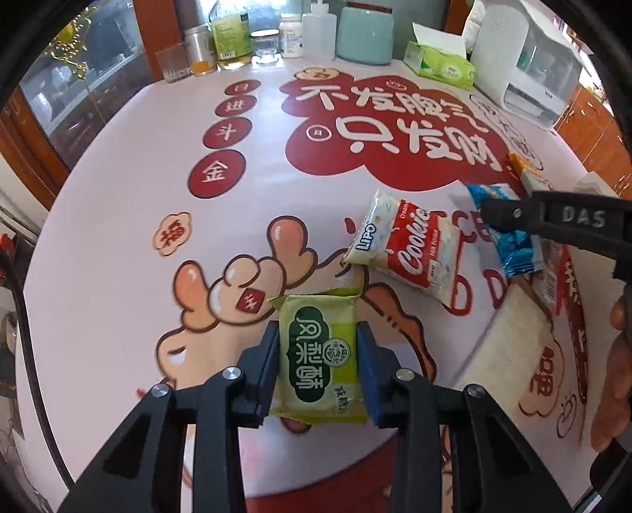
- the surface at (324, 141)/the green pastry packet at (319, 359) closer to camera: the green pastry packet at (319, 359)
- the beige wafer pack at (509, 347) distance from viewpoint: 11.5 cm
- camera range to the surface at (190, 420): 6.2 cm
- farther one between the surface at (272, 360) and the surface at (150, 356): the surface at (150, 356)
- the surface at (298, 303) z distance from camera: 10.9 cm
